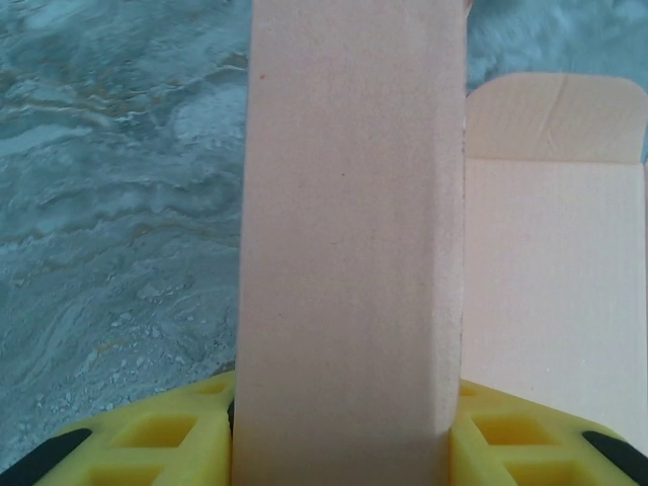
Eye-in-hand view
Between pixel (566, 158) and the paper box at (349, 203), how far is it in centimeters?
=> 14.3 centimetres
what depth is the paper box at (349, 203) at
Use centimeters.
=> 6.1 centimetres
From the camera, how far is pixel (41, 109) in centimeters?
=> 21.8 centimetres
